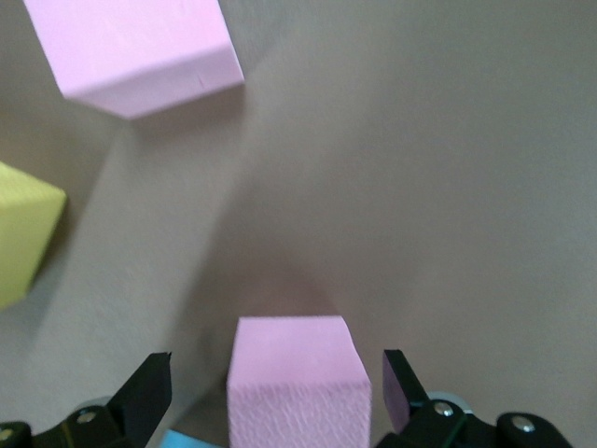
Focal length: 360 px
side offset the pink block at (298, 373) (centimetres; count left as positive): -0.9
